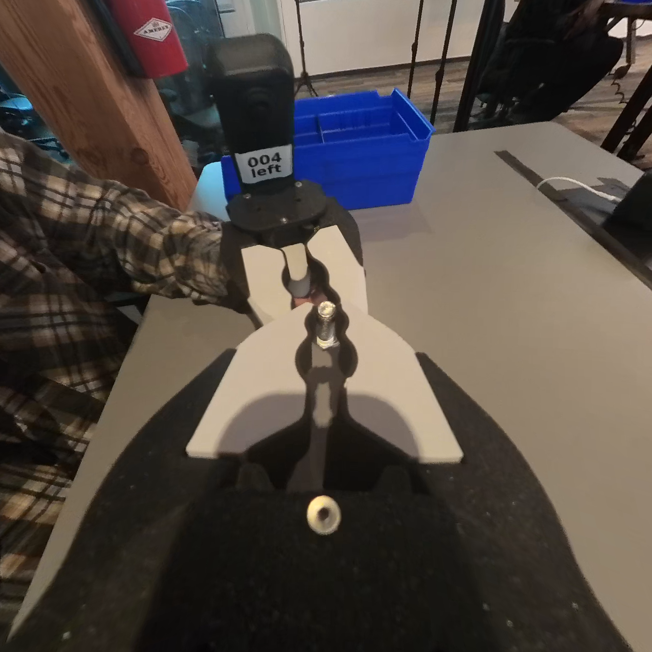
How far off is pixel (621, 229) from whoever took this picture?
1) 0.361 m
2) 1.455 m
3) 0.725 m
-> 1
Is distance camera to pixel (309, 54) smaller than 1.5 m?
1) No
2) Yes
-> 1
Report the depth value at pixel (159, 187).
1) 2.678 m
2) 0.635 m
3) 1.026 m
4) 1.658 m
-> 2
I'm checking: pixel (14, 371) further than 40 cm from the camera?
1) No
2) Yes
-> 1
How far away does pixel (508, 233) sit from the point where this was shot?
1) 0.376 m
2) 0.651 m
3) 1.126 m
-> 1
